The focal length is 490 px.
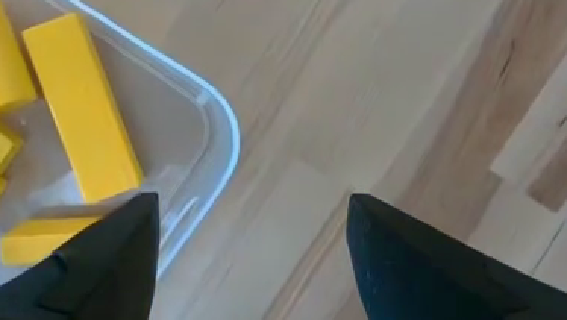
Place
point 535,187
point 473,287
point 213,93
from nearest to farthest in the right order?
point 473,287, point 213,93, point 535,187

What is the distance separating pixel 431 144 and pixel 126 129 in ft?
0.525

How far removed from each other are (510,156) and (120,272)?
248 millimetres

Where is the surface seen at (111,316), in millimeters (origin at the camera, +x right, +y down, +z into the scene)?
(-25, 22, 68)

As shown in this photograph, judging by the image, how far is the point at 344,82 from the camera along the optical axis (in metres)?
0.260

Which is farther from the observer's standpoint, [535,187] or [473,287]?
[535,187]

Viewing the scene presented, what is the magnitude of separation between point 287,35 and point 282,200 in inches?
3.40

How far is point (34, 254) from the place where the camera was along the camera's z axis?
0.732 feet

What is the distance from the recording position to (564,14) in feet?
0.881

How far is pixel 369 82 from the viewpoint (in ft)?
0.857

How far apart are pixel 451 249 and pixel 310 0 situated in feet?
0.637

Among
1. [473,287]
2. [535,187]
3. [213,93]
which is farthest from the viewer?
[535,187]

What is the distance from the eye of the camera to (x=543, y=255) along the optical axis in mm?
284

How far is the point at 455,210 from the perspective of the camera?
0.275 m

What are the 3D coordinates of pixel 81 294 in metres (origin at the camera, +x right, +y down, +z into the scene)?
(-0.026, 0.017, 0.061)

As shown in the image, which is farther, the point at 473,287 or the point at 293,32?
the point at 293,32

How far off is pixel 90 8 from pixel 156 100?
0.059 meters

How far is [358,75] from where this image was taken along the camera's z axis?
26.0cm

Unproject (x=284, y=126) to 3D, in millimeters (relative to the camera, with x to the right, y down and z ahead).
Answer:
(0, -18, 259)

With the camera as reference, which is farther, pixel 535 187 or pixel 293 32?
pixel 535 187

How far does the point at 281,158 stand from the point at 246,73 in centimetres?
4.8

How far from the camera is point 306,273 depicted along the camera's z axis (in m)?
0.271

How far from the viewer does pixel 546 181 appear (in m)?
0.279
